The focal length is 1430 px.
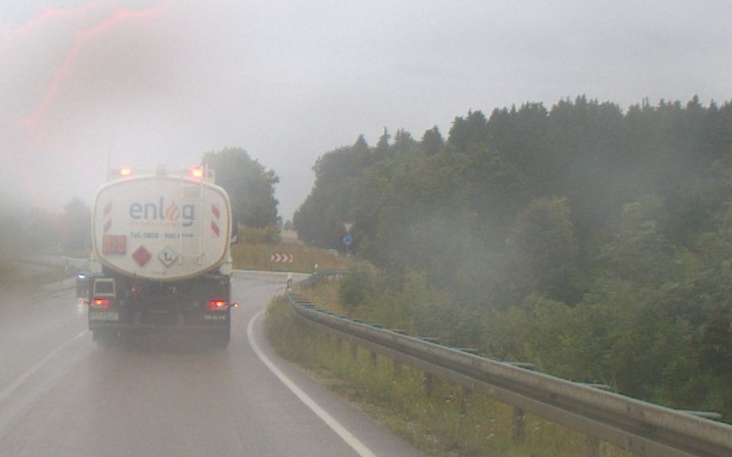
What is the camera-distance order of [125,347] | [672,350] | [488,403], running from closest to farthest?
[488,403] < [672,350] < [125,347]

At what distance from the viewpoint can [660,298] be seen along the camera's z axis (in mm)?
15861

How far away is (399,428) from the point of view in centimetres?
1346

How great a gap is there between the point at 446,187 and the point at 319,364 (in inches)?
1054

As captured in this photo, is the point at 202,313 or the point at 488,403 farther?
the point at 202,313

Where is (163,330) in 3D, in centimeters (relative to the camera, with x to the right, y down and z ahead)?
(-338, 163, 2368)

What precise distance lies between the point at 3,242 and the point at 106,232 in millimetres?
1736

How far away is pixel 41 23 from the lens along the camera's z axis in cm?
2333

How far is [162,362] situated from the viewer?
77.7 ft

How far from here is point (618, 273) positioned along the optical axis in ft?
54.4

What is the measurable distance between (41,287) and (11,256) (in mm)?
704

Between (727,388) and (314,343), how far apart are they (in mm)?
10039

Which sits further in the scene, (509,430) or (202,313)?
(202,313)

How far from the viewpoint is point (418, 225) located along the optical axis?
48750 mm

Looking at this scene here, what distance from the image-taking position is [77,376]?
23471 millimetres

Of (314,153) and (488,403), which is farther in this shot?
(314,153)

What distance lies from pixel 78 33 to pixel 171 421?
639 centimetres

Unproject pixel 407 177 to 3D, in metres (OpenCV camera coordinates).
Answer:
(1.38, -1.65, 48.88)

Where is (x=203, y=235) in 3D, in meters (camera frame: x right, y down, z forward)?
(-2.73, 0.10, 23.84)

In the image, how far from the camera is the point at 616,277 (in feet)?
53.0

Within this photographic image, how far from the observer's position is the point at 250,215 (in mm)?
23903

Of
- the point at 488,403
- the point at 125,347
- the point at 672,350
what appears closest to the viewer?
the point at 488,403

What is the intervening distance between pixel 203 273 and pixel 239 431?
2.59m
